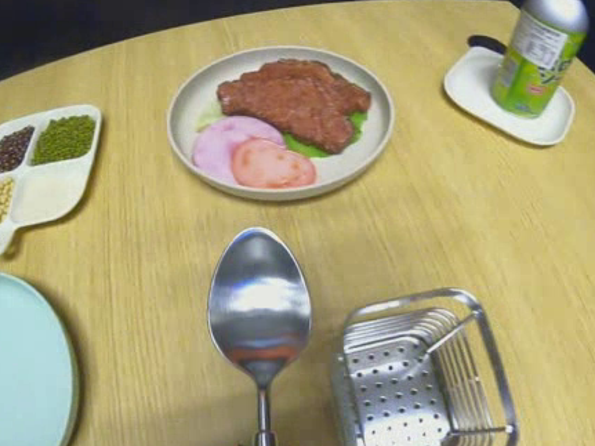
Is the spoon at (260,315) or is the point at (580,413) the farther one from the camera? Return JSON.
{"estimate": "point at (580,413)"}
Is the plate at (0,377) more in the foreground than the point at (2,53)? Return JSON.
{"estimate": true}
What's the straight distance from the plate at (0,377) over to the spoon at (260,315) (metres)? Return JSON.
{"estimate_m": 0.274}
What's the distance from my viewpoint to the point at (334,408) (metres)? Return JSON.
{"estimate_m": 0.270}
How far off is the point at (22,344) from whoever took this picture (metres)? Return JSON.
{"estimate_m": 0.293}
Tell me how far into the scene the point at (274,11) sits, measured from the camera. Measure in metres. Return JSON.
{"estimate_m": 0.547}
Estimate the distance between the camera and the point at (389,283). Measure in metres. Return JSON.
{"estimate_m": 0.315}
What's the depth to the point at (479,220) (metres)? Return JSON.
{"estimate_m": 0.340}
